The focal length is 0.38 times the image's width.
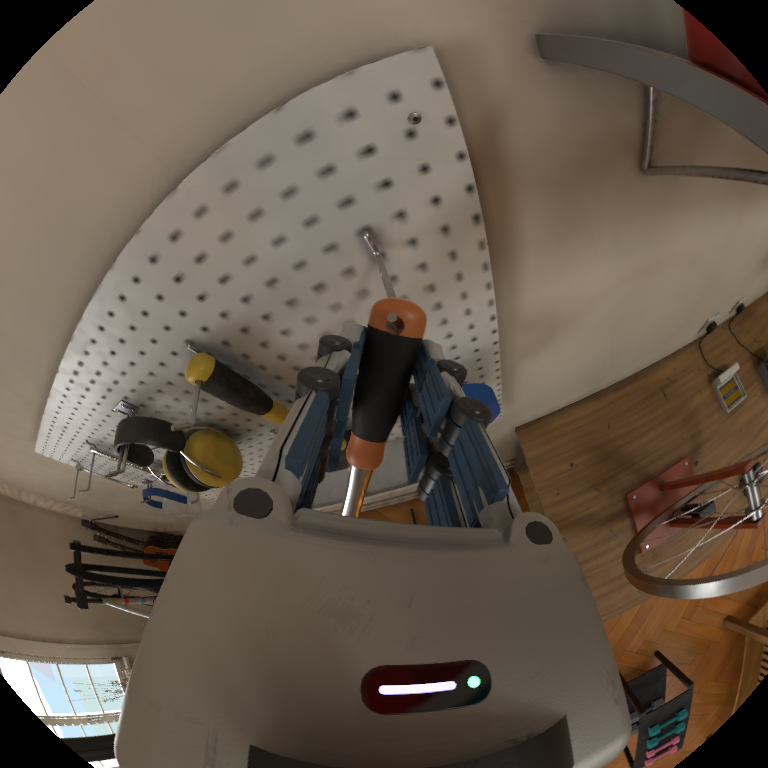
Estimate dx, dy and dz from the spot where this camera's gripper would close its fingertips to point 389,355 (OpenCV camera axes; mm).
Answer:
(3, -16, -8)

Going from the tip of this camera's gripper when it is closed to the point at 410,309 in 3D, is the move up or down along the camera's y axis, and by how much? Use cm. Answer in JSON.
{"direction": "up", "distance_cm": 3.7}

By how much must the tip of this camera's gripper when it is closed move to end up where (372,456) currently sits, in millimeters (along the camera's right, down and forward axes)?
(-7, 41, 19)

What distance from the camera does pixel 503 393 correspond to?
1.751ft

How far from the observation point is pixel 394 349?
0.140 m

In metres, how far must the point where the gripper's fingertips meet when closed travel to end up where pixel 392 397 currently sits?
0.007

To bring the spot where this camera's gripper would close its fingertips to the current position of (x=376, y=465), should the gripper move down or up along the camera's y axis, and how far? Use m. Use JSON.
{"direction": "down", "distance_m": 0.048}

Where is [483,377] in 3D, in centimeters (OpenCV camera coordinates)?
(14.3, -0.9, 40.0)

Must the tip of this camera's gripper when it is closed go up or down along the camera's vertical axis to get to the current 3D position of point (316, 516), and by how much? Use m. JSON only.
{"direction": "down", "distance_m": 0.024}

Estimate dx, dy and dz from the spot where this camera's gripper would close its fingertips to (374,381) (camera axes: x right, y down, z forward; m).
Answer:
(-0.005, -0.003, -0.001)

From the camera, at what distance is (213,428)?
363 mm

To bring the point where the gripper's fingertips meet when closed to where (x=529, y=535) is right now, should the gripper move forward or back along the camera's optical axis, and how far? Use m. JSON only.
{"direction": "back", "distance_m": 0.096}

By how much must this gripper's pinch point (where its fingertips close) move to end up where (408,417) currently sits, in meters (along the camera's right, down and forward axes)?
(0.013, 0.016, 0.001)

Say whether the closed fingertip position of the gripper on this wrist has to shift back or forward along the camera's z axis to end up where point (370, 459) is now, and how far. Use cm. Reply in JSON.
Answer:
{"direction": "forward", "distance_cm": 2.0}

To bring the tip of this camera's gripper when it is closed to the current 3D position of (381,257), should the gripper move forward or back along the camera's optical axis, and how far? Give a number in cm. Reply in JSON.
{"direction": "forward", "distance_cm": 3.5}

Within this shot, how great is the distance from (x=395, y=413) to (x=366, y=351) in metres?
0.037

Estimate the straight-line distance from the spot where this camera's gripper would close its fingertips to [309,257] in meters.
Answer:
0.107

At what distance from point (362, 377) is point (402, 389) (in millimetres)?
22

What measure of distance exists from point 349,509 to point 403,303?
0.143 m

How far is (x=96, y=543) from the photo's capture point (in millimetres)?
1404
